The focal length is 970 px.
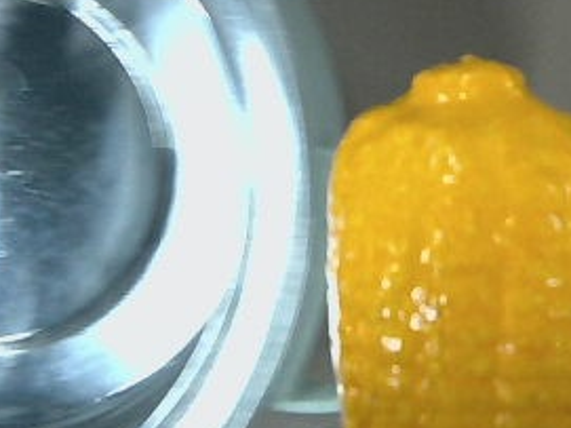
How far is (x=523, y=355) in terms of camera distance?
0.128 m

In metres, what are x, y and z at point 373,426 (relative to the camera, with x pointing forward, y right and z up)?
(0.133, 0.012, -0.029)

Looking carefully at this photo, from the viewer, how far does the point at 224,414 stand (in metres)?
0.263

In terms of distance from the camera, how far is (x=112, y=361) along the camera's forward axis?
13.64 inches

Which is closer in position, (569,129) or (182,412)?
(569,129)

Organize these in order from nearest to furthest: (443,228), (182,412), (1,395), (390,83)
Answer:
(443,228), (182,412), (1,395), (390,83)

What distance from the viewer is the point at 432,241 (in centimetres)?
12.7

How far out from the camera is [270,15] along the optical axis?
0.829 ft

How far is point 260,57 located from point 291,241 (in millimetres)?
48

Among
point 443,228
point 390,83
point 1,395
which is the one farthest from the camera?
point 390,83

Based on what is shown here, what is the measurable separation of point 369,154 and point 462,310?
25mm

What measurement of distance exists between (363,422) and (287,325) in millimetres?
126

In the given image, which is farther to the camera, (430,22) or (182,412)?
(430,22)

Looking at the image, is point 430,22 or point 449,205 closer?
point 449,205

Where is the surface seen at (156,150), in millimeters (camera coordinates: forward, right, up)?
(346, -44, 22)

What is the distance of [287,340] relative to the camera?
0.268 meters

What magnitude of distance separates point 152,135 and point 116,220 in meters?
0.032

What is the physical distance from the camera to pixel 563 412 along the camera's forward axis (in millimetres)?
129

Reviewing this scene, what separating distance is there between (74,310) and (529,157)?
252mm

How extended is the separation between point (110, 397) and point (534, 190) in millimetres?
238

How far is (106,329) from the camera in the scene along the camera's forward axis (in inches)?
13.82

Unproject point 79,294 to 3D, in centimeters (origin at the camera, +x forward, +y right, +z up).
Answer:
(35.5, -7.1, -2.7)

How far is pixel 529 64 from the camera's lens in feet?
1.192
